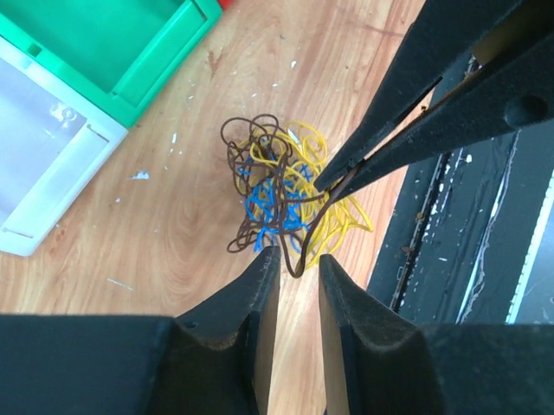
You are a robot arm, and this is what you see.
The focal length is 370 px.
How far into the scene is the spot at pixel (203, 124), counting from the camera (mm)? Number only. 331
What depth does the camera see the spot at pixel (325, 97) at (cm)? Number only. 34.5
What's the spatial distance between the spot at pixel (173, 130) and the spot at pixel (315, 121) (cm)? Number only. 12.6
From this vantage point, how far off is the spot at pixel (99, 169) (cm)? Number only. 32.0
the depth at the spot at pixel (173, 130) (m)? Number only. 0.327
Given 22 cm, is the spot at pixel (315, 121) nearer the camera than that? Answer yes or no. no
